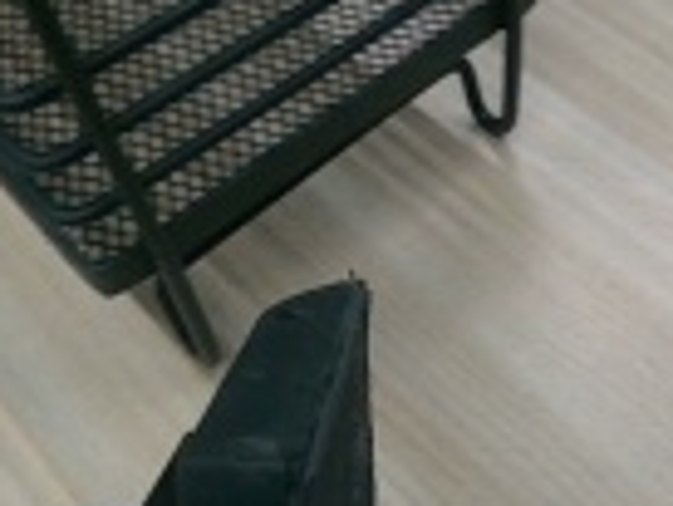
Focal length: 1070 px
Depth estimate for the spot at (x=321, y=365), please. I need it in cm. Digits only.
8.3
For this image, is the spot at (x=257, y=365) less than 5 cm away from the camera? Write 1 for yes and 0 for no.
0
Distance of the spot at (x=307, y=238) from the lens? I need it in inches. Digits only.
6.9
